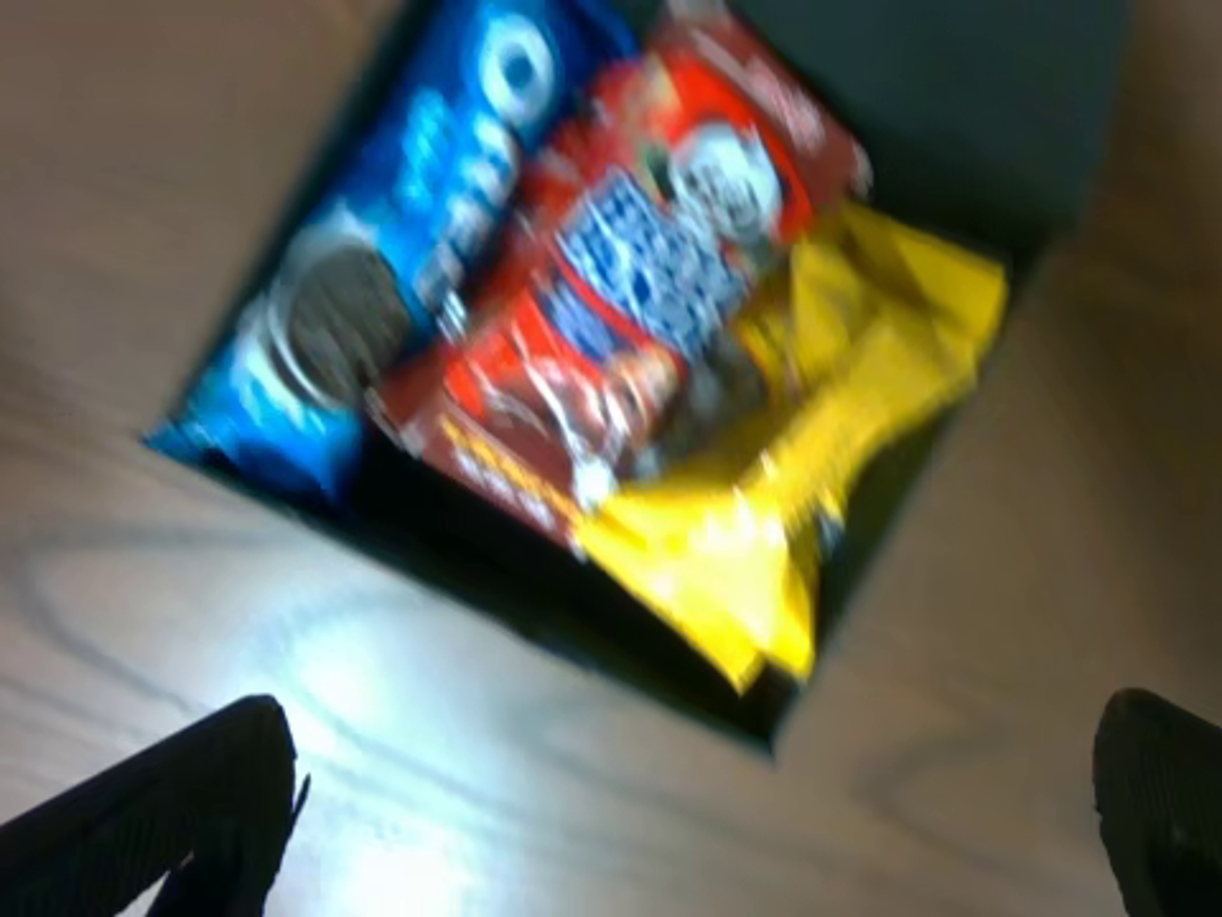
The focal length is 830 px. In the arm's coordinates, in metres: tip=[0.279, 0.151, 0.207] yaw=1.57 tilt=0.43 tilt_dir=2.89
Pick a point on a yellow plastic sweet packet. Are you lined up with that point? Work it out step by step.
Yellow plastic sweet packet: pixel (701, 536)
Where the gripper would land: (628, 581)
Error right in the image: about 0.018 m
Error up in the image: about 0.013 m
Image right, in the arm's axes = (cos(yaw), sin(yaw)) = (cos(1.57), sin(1.57)) = (0.001, 1.000)
Image up, in the arm's axes = (-sin(yaw), cos(yaw)) = (-1.000, 0.001)
Move = error right * image right + error up * image up = 0.018 * (0.001, 1.000) + 0.013 * (-1.000, 0.001) = (-0.013, 0.018) m
Target = tip + move = (0.279, 0.151) + (-0.013, 0.018) = (0.266, 0.169) m
Length of the move = sqrt((-0.013)^2 + 0.018^2) = 0.022 m
Lined up (within 0.02 m)? 0.022 >= 0.02, so no
